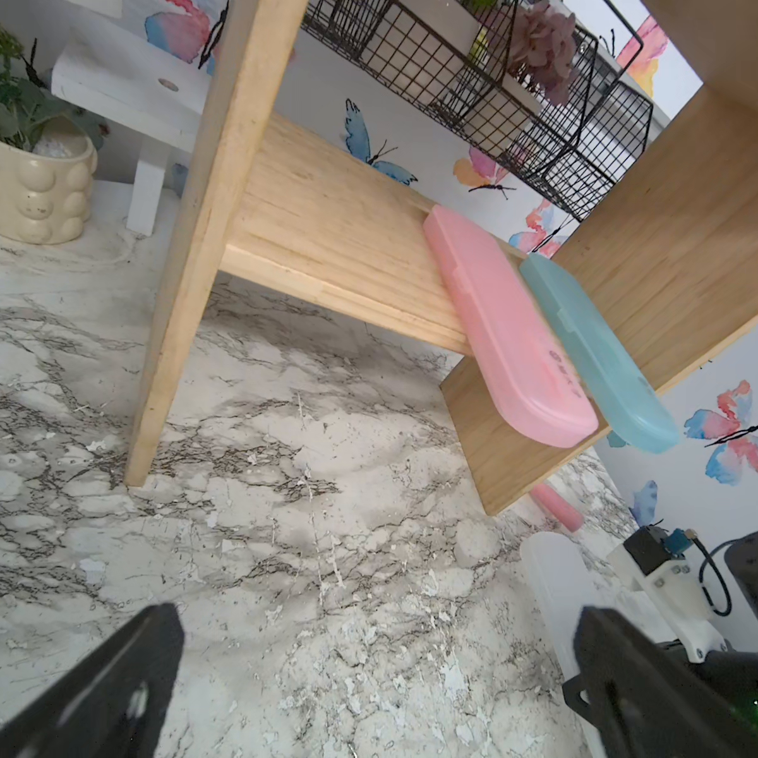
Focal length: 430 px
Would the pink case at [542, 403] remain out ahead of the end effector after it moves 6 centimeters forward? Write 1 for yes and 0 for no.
1

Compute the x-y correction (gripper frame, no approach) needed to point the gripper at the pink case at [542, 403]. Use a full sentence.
The alignment correction needed for the pink case at [542, 403] in the tool frame is 9.0 centimeters to the right and 2.4 centimeters down.

